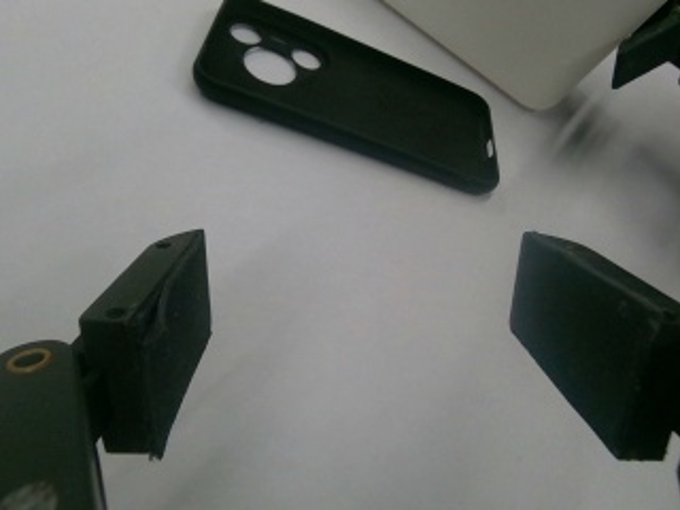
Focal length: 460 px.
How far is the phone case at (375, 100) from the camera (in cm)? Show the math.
Real span ≈ 16.9 cm
Endpoints: (206, 39), (494, 144)
Span in pixels = sqrt((494 - 206)^2 + (144 - 39)^2) = 307 px
Depth = focal length * real span / span in pixels = 460 * 16.9 / 307 = 25.3 cm
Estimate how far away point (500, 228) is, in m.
0.240
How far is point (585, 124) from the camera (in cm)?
32.5
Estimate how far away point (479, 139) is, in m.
0.268
